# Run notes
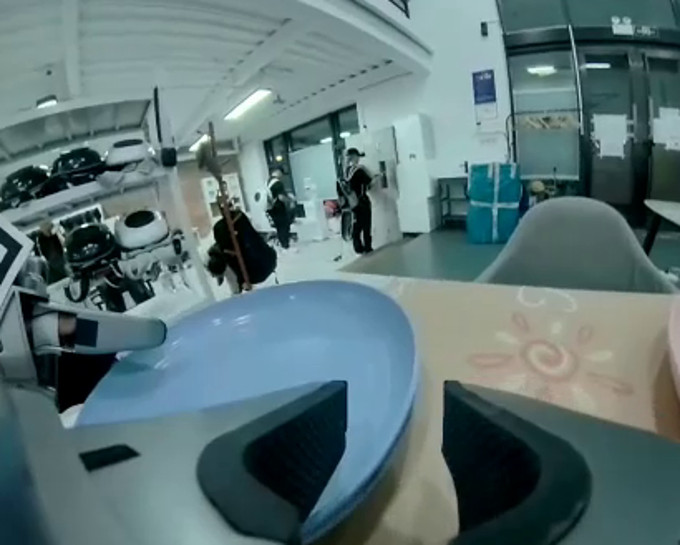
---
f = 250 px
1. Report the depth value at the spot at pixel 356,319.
The camera is 22.1 cm from the spot at pixel 356,319.
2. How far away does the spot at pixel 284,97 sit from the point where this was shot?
Somewhere near 392.2 cm.
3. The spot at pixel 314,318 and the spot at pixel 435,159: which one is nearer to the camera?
The spot at pixel 314,318 sits closer.
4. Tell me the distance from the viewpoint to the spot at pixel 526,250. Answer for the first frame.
Close to 48.7 cm.
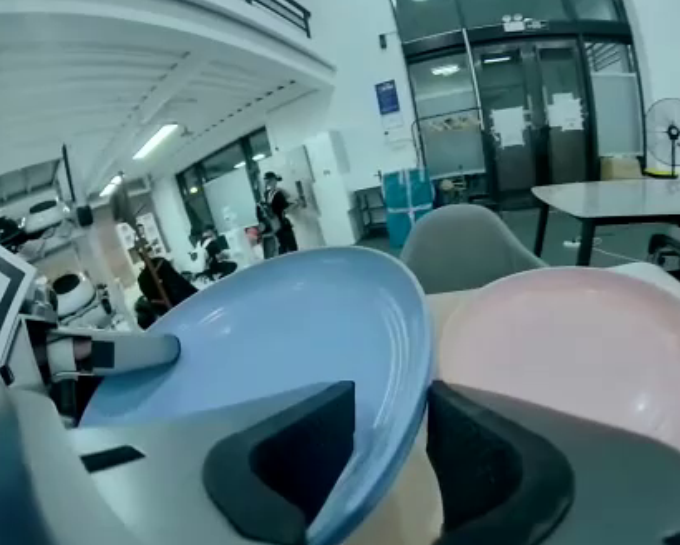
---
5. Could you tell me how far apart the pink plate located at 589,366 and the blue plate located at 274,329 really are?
Approximately 25.5 cm.
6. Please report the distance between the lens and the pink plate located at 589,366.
Around 14.2 cm.
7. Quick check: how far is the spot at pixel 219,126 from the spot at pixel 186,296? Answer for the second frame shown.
Estimated: 380.1 cm.
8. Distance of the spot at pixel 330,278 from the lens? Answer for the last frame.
Its depth is about 16.2 cm.
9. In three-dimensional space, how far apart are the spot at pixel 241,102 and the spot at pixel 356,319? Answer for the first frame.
I get 386.9 cm.
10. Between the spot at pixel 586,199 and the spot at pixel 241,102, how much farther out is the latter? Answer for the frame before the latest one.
About 257.5 cm.
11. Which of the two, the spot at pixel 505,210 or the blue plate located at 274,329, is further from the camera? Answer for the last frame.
That would be the spot at pixel 505,210.
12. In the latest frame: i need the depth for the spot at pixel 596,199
Somewhere near 57.9 cm.
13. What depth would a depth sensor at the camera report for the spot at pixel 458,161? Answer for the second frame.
It's roughly 302.6 cm from the lens.
